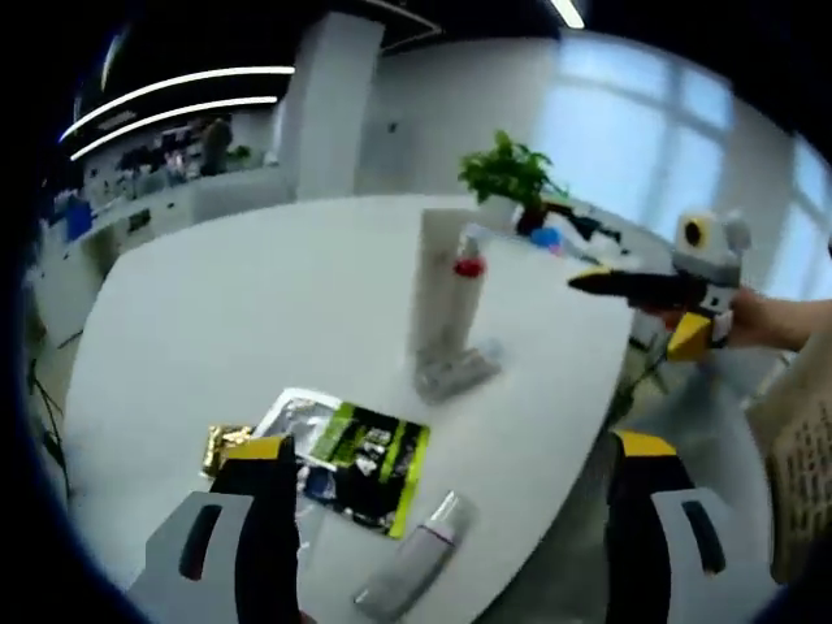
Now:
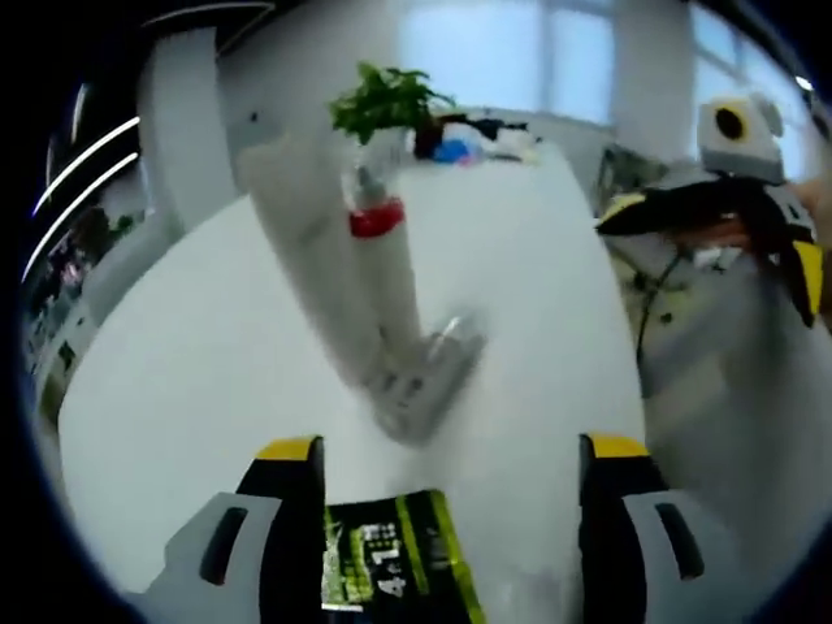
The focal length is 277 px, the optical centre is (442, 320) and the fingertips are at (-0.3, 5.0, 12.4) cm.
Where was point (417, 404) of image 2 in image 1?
[445, 378]
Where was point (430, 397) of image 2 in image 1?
[456, 378]
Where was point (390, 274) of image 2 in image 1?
[466, 302]
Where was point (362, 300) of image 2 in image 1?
[444, 306]
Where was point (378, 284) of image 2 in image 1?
[458, 304]
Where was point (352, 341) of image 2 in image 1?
[429, 323]
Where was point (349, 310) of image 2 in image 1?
[436, 309]
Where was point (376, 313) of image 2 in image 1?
[449, 319]
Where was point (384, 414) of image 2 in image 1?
[422, 374]
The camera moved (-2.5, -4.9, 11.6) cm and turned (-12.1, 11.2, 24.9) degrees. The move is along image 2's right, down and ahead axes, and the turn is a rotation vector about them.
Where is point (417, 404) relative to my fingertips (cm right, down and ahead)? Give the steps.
Same point in image 1: (445, 378)
Lens distortion: small
With the camera's turn undone = (445, 378) rotated by (12.1, -11.2, -24.9) degrees = (404, 326)
Shift in y = 326 - 404 = -78 px
Pixels from centre = 326 - 320 = 6 px
Depth = (focal length × move down - pixels from centre × move ahead) / shift = (277 × (-4.9) - 6 × 11.6) / (-78) = (-1357.3 - 69.6) / (-78) = -1426.9 / (-78) = 18.3 cm
Right of the camera ≈ -1.7 cm
Down from the camera ≈ 5.8 cm
Offset = (right, down, depth) - fingertips = (-1.7, 5.8, 18.3) - (-0.3, 5.0, 12.4) = (-1.4, 0.8, 5.9) cm
Between the fingers? no
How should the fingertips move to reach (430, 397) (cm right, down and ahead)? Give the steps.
Same point in image 1: (456, 378)
Lens distortion: small
With the camera's turn undone = (456, 378) rotated by (12.1, -11.2, -24.9) degrees = (414, 321)
Shift in y = 321 - 397 = -76 px
Pixels from centre = 321 - 320 = 1 px
Depth = (focal length × move down - pixels from centre × move ahead) / shift = (277 × (-4.9) - 1 × 11.6) / (-76) = (-1357.3 - 11.6) / (-76) = -1368.9 / (-76) = 18.0 cm
Right of the camera = (x - centre x) × depth / focal length = (430 - 442) × 18.0 / 277 = -0.8 cm
Down from the camera = (y - centre y) × depth / focal length = (397 - 320) × 18.0 / 277 = 5.0 cm
Offset = (right, down, depth) - fingertips = (-0.8, 5.0, 18.0) - (-0.3, 5.0, 12.4) = (-0.5, 0.0, 5.6) cm
Between the fingers? no
